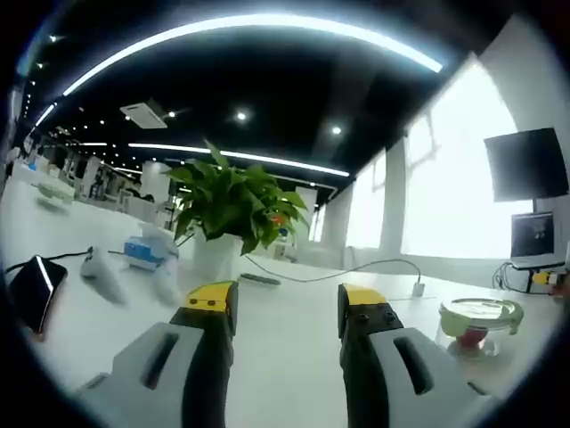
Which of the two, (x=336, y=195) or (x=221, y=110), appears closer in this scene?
(x=221, y=110)

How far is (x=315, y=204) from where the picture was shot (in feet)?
19.617

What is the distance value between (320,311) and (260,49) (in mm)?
2593

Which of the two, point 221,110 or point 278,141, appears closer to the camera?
point 221,110

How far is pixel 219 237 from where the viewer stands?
1.292 feet

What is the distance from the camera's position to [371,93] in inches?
83.87

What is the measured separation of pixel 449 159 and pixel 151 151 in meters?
6.736

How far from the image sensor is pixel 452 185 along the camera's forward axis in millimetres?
1331

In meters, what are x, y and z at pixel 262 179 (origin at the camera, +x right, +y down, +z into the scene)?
(-0.069, -0.058, 0.447)

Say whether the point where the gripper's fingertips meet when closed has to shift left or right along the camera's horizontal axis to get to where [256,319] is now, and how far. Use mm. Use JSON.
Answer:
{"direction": "left", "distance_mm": 55}

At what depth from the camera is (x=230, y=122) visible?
3.319 m

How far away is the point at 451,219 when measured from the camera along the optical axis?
1.286 m

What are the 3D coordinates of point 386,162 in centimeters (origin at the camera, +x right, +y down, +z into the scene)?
(166.8, -71.8, 295.8)

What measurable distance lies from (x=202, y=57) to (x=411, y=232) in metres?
3.587

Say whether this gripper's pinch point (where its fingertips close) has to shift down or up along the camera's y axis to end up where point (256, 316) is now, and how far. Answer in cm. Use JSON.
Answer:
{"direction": "down", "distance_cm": 14.2}

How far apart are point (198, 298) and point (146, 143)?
233.68 inches

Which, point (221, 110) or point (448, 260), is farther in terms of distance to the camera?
point (221, 110)

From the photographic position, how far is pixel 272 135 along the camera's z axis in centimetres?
361.0

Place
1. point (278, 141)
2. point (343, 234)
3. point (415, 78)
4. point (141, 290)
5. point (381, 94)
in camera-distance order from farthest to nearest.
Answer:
point (343, 234) > point (278, 141) > point (381, 94) > point (415, 78) > point (141, 290)

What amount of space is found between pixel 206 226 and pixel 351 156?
12.817 feet

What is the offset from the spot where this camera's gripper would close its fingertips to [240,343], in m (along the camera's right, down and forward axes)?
(-0.061, 0.125, 0.057)

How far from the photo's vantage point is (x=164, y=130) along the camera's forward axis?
355.4 centimetres

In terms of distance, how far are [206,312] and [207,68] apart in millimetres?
3031

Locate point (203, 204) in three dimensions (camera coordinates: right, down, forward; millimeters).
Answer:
(-189, 2, 376)

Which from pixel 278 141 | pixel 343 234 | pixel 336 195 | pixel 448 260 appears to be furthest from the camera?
pixel 336 195

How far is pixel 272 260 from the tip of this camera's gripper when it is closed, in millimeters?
936

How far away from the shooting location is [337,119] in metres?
2.869
